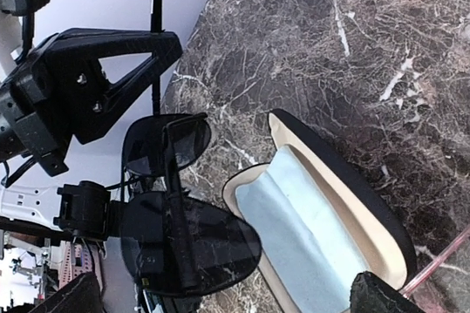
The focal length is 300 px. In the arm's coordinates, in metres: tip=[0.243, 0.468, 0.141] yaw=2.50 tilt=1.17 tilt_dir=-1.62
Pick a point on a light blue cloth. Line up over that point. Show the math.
Light blue cloth: at (316, 260)
Going straight down, the gripper lands at: (225, 294)
Error right in the picture ≈ -0.046 m, after correcting for the viewing angle (in raw pixels, the point is right of the landing spot)
Error up in the picture ≈ 0.014 m
Picture right, in the arm's axes = (cos(yaw), sin(yaw)) = (cos(2.50), sin(2.50)) = (-0.801, 0.598)
Picture up, in the arm's axes = (-sin(yaw), cos(yaw)) = (-0.598, -0.801)
Move = error right × picture right + error up × picture up = -0.046 × (-0.801, 0.598) + 0.014 × (-0.598, -0.801) = (0.028, -0.039) m
Target = tip + move = (0.243, 0.468) + (0.028, -0.039) = (0.271, 0.429) m
Length of the move = √(0.028² + (-0.039)²) = 0.048 m
Lined up before moving (within 0.02 m)? 0.048 ≥ 0.02, so no
